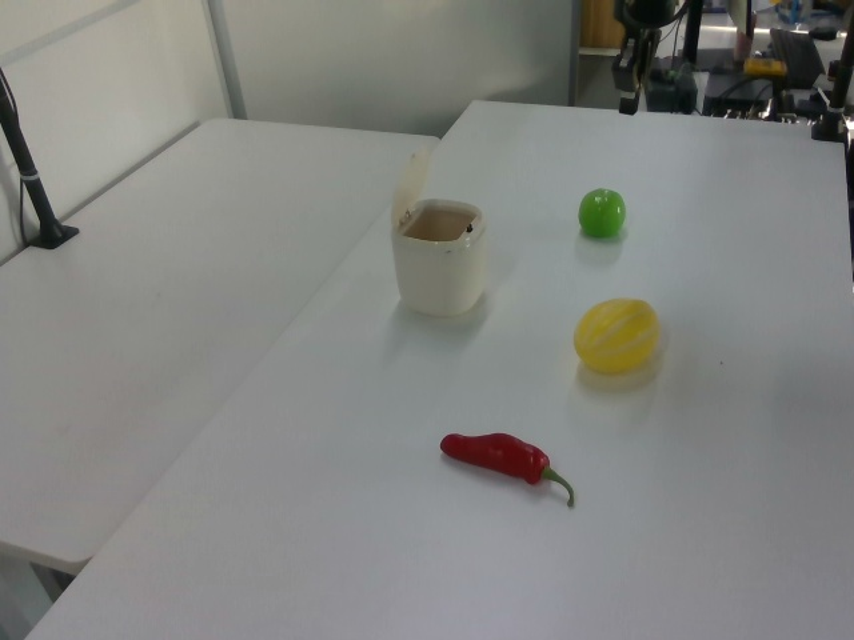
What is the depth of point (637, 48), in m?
0.996
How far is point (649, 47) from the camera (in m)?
1.008
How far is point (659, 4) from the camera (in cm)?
96.3
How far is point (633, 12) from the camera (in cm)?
97.4
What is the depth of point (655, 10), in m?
0.966
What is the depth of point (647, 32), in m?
1.014
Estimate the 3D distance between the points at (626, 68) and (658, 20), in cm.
6.5
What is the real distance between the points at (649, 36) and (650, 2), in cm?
6.9
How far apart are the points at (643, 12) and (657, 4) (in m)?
0.017
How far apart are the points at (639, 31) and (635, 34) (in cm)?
0.6
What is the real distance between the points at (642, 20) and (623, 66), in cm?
5.5
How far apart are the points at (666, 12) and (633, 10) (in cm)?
4.0
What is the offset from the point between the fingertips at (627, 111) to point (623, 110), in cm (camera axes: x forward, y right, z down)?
-1.2, -0.8, 0.1
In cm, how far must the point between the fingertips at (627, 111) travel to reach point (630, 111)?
1.6
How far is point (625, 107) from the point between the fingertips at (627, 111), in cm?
1.7
